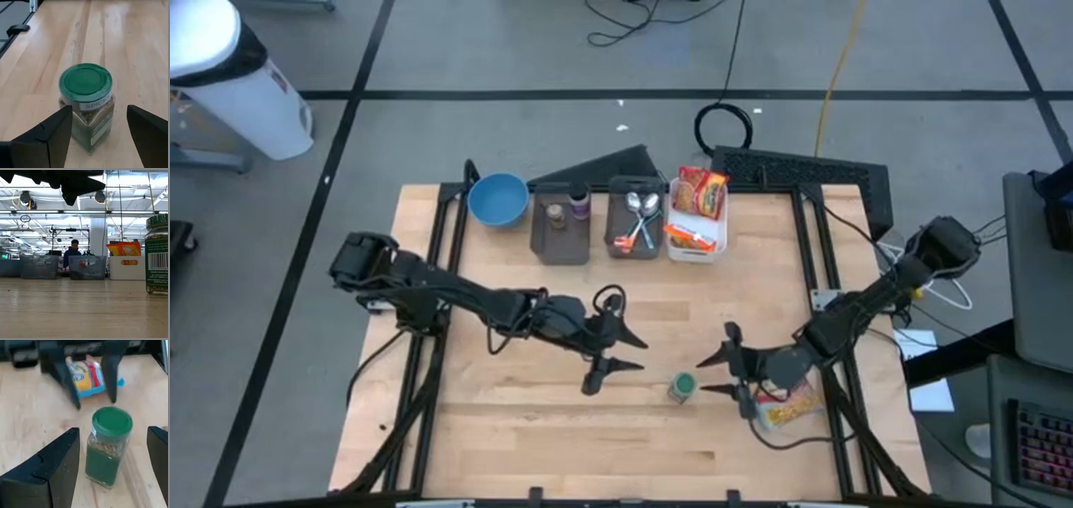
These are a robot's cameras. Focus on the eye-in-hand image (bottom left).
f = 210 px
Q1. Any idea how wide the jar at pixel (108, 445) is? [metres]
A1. Roughly 0.042 m

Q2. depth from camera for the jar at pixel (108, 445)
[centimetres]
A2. Roughly 22.3 cm

